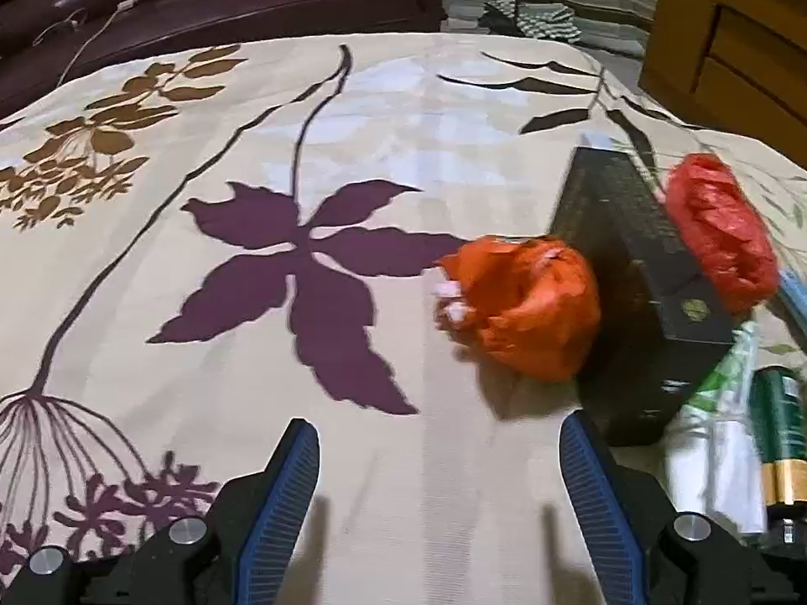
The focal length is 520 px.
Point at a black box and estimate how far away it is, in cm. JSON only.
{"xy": [665, 329], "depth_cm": 11.7}
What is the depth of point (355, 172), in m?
0.24
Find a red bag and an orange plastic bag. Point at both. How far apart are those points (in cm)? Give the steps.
Red bag: pixel (707, 204), depth ≈ 18.1 cm
Orange plastic bag: pixel (525, 299), depth ≈ 14.7 cm
Offset in the image plane ≈ 8.9 cm
Depth offset = 18.1 − 14.7 = 3.4 cm
Distance = √(offset in the image plane² + depth offset²) = √(8.9² + 3.4²) = 9.5 cm
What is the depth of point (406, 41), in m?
0.42
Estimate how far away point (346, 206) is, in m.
0.22
